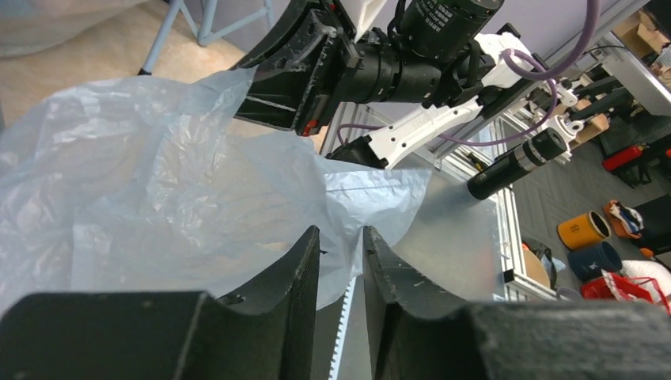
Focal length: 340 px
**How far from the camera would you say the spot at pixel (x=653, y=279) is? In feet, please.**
8 feet

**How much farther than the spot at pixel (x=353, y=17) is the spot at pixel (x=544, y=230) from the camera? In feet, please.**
8 feet

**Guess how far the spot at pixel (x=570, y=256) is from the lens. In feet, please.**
8 feet

